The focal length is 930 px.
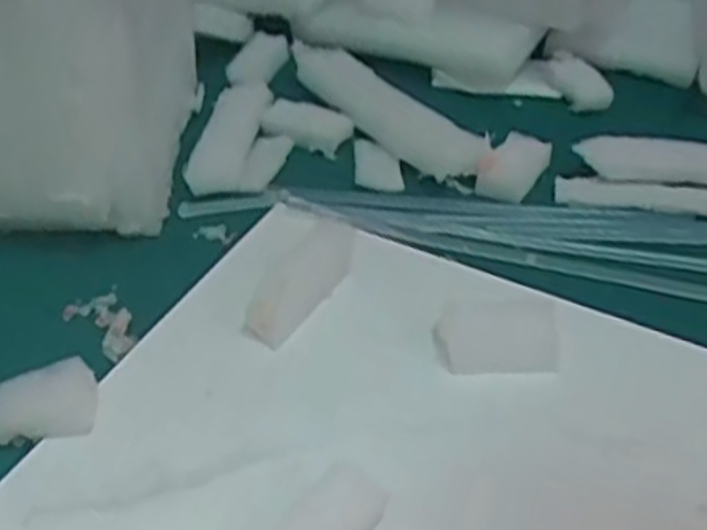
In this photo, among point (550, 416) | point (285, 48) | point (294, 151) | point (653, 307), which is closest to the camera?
point (550, 416)

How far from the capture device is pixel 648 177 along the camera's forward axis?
22.78 inches

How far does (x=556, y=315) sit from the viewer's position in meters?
0.492

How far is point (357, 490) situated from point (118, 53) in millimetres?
246

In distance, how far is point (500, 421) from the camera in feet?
1.457

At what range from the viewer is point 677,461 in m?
0.429

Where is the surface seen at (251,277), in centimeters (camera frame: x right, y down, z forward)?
(-5.6, 0.7, 50.8)

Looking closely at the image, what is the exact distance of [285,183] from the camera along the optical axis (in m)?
0.590

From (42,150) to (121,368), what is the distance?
0.416 ft

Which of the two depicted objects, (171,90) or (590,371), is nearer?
(590,371)

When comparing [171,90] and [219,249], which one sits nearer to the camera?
[219,249]

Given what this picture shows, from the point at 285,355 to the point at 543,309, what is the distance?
5.50 inches

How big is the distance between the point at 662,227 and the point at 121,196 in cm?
32.4

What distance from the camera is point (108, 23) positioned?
45.1 cm

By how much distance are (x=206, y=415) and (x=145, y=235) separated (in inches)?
5.83

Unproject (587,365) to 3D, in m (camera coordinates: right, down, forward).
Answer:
(0.119, 0.051, 0.468)

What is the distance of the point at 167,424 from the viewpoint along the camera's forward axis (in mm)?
439

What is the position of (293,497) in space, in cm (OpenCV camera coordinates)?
(-2.7, 10.3, 41.2)

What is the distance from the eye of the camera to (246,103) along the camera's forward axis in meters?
0.655

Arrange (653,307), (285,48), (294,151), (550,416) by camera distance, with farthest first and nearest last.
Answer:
(285,48) → (294,151) → (653,307) → (550,416)

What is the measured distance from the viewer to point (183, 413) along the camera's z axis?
0.448 m

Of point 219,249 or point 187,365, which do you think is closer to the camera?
point 187,365

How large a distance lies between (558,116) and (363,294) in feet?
0.788
